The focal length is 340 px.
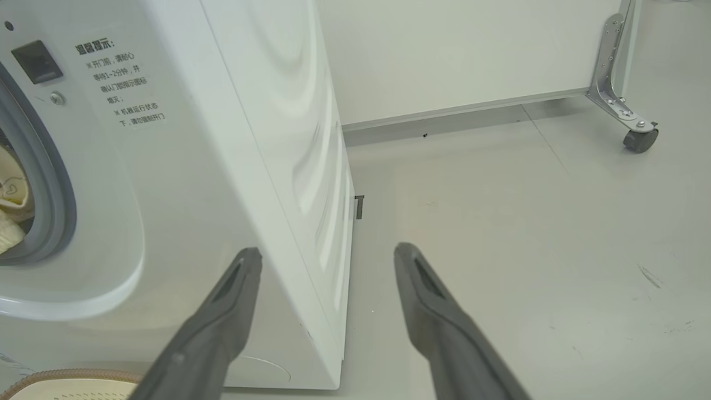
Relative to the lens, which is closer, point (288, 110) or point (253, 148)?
point (253, 148)

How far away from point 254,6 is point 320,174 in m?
0.216

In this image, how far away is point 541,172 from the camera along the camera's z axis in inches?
31.34

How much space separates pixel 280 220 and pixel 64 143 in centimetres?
17.1

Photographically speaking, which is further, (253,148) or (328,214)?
(328,214)

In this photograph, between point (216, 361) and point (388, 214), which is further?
point (388, 214)

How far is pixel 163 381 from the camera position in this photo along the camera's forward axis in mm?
58

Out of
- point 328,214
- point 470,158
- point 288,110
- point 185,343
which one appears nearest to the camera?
point 185,343

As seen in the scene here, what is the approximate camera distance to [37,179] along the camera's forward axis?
0.247 meters

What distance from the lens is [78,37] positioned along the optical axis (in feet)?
0.556

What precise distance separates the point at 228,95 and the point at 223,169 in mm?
51

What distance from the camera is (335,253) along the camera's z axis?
515 millimetres

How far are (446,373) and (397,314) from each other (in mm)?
520

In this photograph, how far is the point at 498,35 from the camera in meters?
0.822

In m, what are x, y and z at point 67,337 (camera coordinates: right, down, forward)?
(-0.381, 0.180, 0.390)

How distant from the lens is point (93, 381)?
39.7 centimetres

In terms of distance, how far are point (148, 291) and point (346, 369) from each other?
322 mm

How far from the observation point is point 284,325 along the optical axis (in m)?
0.337

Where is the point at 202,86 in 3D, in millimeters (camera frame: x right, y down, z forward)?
(-90, -67, 199)

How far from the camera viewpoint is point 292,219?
33.2cm

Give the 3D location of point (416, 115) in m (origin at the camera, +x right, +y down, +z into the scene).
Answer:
(0.160, -0.222, 0.935)

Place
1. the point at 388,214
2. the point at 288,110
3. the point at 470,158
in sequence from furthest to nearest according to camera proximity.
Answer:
the point at 470,158 → the point at 388,214 → the point at 288,110

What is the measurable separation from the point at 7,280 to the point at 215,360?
1.574 feet
